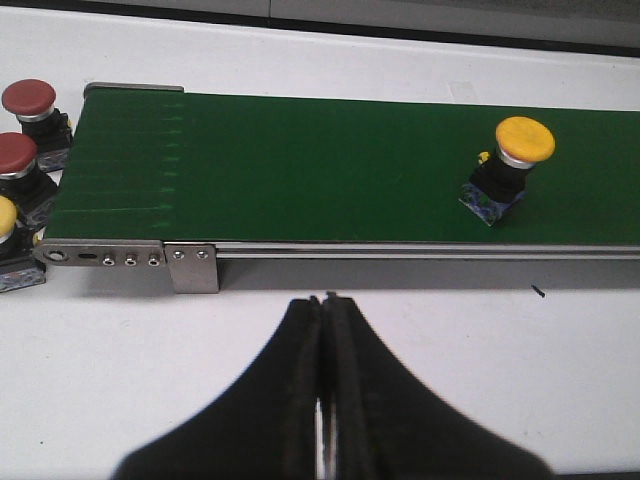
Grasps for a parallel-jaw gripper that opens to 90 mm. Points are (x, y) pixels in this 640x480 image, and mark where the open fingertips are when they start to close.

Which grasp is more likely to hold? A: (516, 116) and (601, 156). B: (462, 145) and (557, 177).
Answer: B

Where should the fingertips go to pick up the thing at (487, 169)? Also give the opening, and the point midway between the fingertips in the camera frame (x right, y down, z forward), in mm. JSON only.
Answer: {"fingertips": [[469, 145], [548, 186]], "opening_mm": 61, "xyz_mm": [134, -37, 352]}

